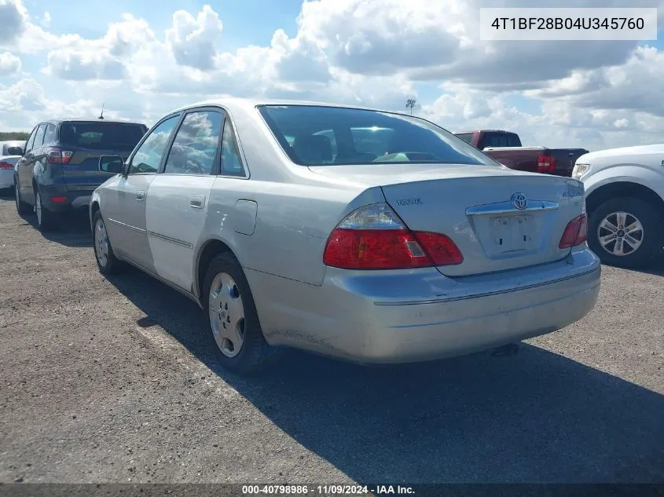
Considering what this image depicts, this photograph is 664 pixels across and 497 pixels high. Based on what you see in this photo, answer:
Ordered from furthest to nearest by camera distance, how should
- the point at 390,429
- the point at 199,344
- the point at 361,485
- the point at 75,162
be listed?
the point at 75,162, the point at 199,344, the point at 390,429, the point at 361,485

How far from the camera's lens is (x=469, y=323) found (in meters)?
2.70

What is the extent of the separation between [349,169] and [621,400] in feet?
6.35

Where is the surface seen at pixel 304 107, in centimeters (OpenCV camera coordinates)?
(-18, -92, 390)

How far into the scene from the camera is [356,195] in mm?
2660

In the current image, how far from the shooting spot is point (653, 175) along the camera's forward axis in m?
6.50

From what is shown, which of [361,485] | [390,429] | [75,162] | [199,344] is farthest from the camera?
[75,162]

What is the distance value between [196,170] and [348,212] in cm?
170

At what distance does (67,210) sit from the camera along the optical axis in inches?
343

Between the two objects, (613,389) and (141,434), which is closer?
(141,434)

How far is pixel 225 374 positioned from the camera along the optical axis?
358 centimetres

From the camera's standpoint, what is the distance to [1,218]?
11320mm

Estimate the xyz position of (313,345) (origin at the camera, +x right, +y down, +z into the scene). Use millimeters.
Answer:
(-91, 466, 2889)

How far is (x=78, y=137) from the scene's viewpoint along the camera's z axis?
8.77 metres

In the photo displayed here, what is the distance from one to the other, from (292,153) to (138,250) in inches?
83.8

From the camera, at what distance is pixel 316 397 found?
3289 millimetres

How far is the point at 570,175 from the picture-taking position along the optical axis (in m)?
11.3

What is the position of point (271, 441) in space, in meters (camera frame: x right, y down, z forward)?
(-0.28, 0.90, 2.80)

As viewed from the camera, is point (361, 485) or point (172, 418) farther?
point (172, 418)

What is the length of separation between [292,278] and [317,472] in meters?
0.89

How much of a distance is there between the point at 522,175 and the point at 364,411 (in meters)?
1.47

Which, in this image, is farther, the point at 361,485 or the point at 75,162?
the point at 75,162

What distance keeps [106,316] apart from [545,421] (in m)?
3.38
